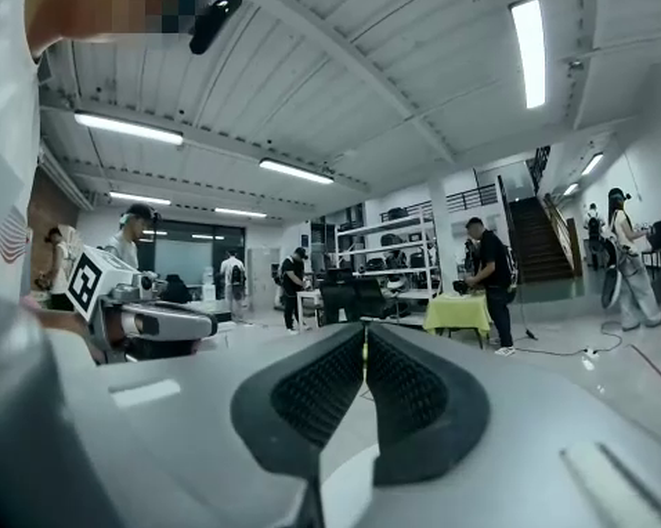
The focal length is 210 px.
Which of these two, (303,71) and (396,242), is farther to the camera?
(396,242)

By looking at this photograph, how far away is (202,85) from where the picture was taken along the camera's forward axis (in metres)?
1.506

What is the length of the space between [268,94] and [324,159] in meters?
1.504

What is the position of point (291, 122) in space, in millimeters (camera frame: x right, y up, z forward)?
(-543, 1688, 2204)

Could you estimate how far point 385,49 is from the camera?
115.2cm

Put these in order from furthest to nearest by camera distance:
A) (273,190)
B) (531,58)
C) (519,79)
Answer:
(273,190)
(519,79)
(531,58)

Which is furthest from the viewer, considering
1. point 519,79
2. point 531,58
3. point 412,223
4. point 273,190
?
point 273,190

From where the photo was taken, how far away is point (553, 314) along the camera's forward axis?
1980 mm

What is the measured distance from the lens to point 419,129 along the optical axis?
6.699ft

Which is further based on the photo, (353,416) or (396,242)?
(396,242)

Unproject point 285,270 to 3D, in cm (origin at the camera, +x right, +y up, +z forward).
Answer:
(-84.2, -12.4, 399.2)

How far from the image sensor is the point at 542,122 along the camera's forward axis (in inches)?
62.59

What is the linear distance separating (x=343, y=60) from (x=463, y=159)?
2723 mm

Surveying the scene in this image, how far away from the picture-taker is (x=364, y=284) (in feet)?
9.591

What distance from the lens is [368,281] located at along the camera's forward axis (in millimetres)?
2891

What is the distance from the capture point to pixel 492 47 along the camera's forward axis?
0.861 metres

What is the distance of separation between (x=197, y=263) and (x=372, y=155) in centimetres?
570.4

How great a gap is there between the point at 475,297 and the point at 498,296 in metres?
0.271

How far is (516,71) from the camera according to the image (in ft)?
3.289

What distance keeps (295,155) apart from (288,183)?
110.7cm

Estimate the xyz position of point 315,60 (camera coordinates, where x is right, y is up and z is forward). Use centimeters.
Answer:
(-21.3, 174.4, 132.1)

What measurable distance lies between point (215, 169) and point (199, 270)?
3.624 metres

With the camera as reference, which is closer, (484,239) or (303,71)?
(303,71)
